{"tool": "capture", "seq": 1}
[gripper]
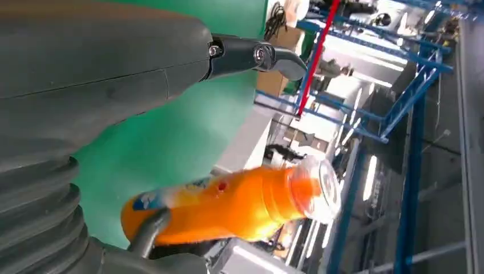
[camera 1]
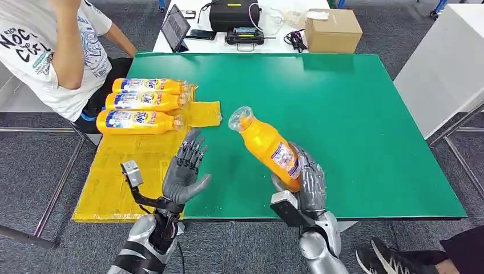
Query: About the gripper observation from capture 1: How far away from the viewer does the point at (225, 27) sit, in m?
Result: About 0.595 meters
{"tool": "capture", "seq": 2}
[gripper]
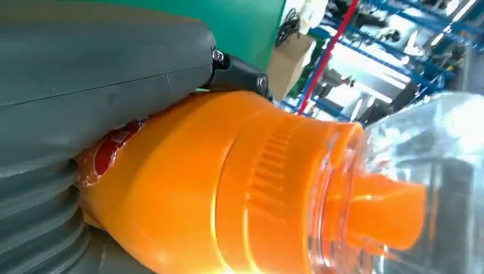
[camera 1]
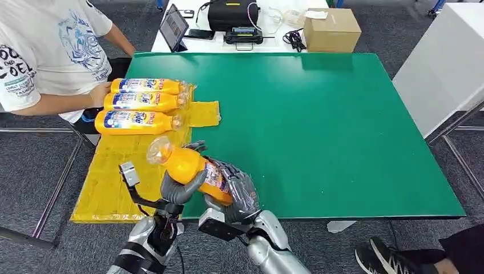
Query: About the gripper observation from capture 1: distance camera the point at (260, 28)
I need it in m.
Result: About 0.828 meters
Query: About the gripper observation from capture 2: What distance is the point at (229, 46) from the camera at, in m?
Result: About 0.591 meters
